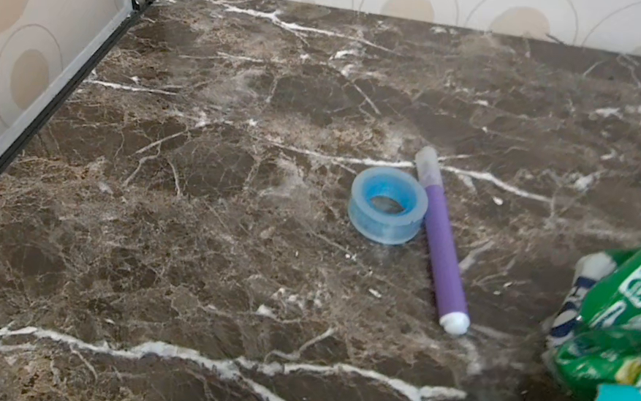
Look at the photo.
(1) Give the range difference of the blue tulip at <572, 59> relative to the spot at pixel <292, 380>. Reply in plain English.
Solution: No blue tulip in view, so I can't say.
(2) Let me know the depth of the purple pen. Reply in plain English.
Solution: The purple pen has a depth from the camera of 0.335 m.
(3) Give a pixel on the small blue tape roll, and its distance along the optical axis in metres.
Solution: <389, 206>, 0.365 m
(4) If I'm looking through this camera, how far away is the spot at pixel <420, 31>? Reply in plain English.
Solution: Looking through the camera, the spot at pixel <420, 31> is about 0.522 m away.
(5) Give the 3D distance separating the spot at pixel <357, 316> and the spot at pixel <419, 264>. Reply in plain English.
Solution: A straight line from the spot at pixel <357, 316> to the spot at pixel <419, 264> would be 0.057 m long.
